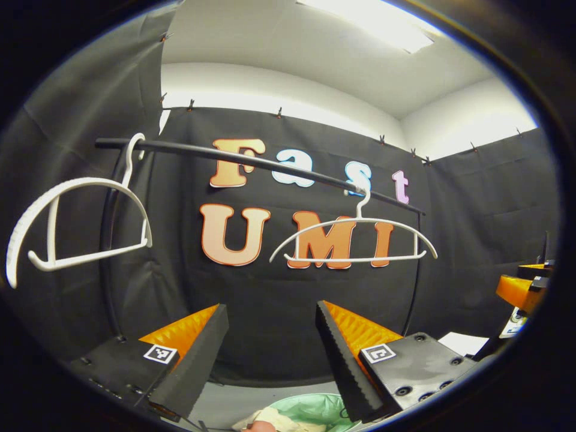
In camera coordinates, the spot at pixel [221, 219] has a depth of 86.3 cm.
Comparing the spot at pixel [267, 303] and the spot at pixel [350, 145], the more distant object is the spot at pixel [350, 145].
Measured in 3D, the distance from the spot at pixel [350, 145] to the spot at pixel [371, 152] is 17.9 cm.
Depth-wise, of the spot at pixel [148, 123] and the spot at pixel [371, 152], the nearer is the spot at pixel [148, 123].
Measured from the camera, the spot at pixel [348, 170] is 105.8 cm away.
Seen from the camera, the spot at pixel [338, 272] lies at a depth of 96.2 cm.
